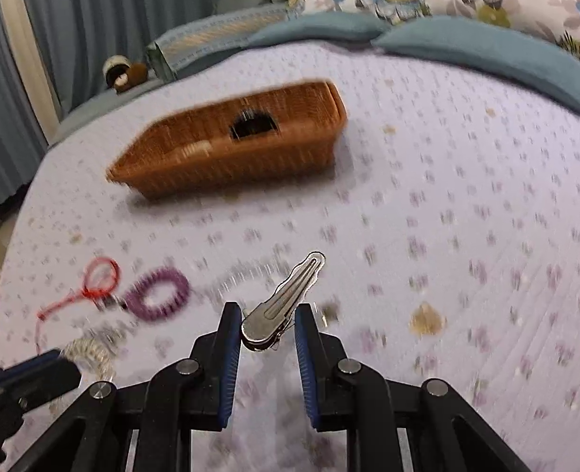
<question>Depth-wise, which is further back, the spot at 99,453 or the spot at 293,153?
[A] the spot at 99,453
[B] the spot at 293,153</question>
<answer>B</answer>
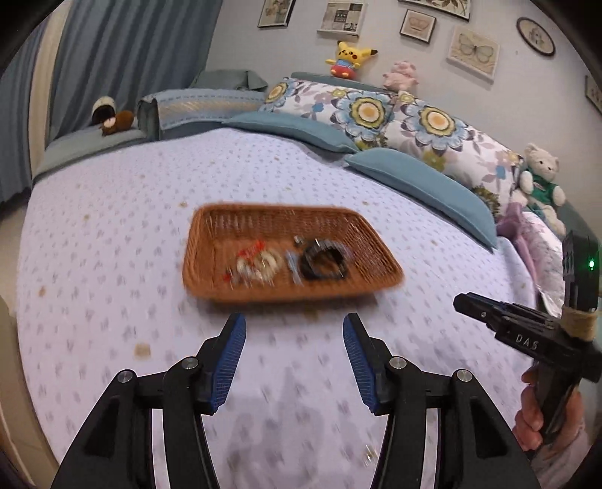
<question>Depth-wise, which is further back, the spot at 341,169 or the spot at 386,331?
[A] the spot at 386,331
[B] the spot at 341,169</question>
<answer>B</answer>
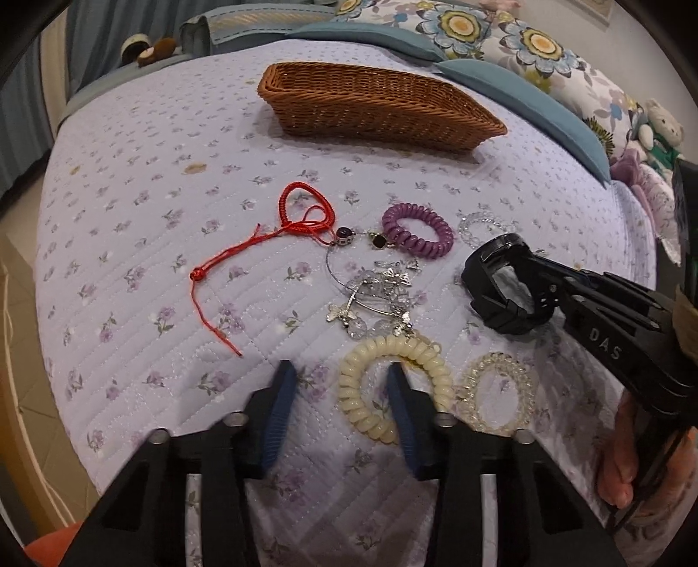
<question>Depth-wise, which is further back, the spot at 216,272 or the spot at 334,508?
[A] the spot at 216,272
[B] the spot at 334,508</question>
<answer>A</answer>
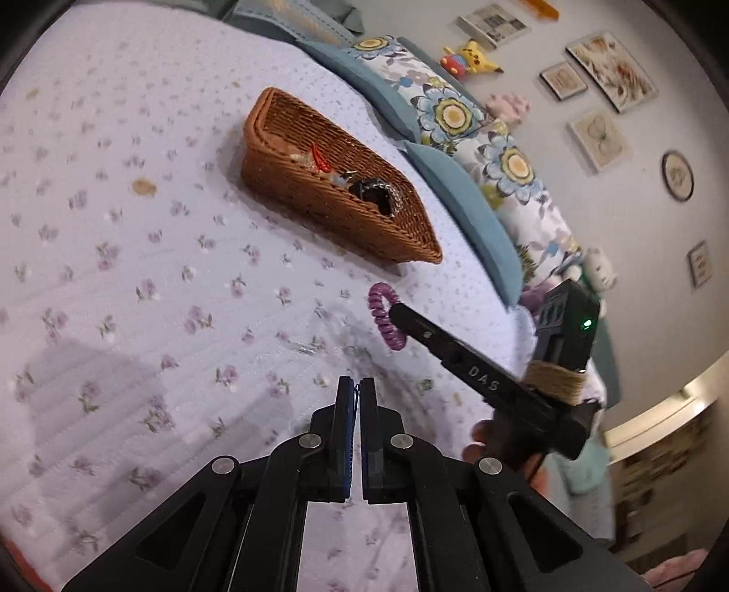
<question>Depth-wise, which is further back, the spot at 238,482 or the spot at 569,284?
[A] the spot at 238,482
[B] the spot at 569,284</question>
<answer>B</answer>
